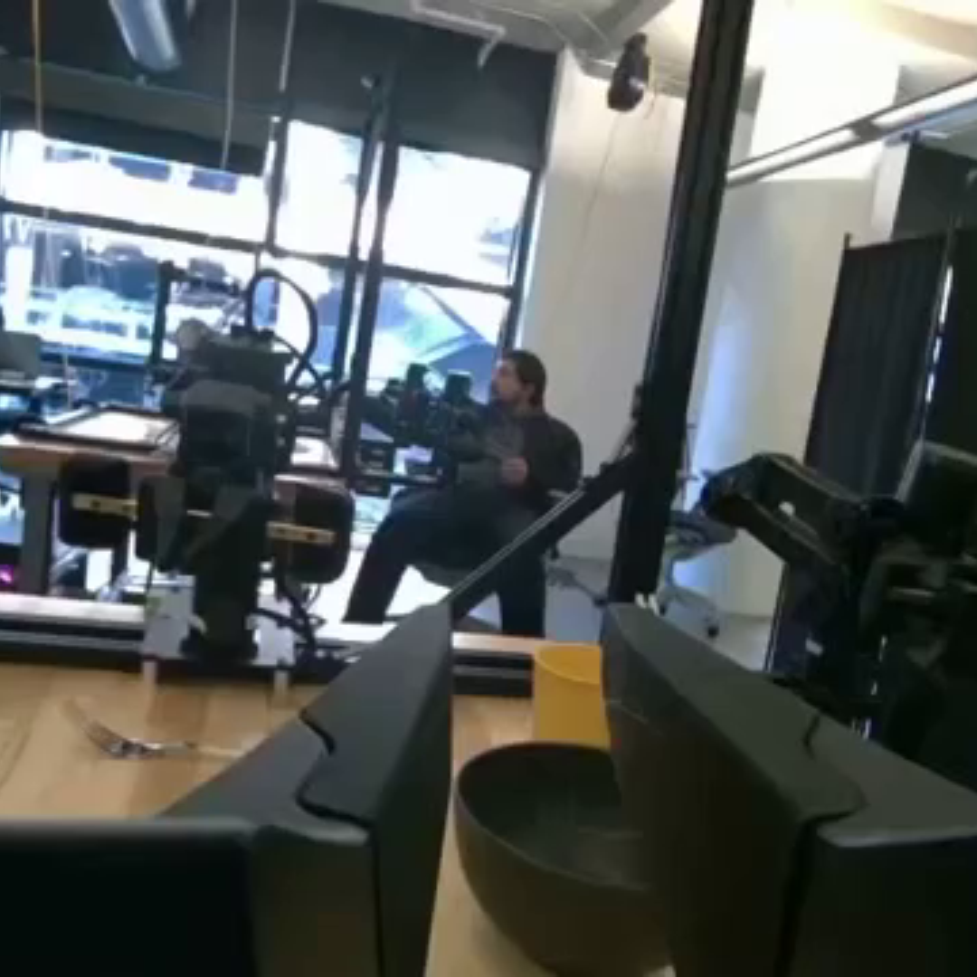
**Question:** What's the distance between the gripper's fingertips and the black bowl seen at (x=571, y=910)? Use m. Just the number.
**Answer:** 0.327

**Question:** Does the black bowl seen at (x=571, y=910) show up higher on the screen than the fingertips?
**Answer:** no

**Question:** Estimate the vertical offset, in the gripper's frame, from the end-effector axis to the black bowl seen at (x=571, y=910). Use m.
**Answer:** down 0.250

